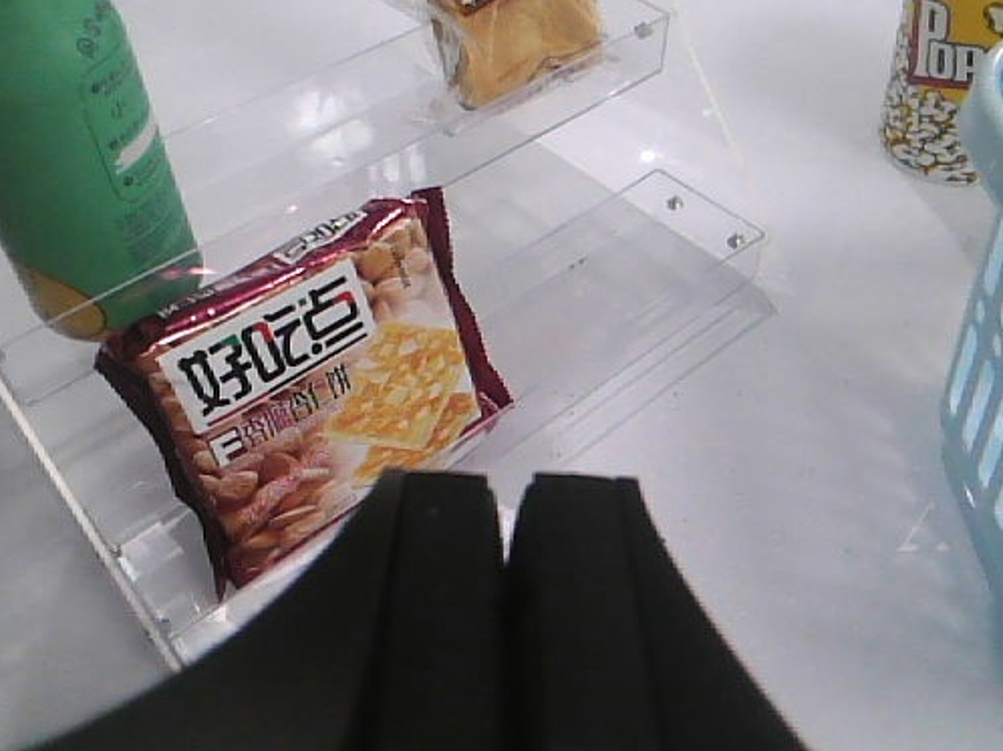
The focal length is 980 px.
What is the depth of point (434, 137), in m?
0.43
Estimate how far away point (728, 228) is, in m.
0.57
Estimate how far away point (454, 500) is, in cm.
10.6
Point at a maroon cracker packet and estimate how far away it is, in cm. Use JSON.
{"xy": [319, 375], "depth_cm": 38.2}
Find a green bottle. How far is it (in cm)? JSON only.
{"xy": [49, 105], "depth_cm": 31.0}
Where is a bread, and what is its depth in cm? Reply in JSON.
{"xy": [510, 7], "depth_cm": 43.6}
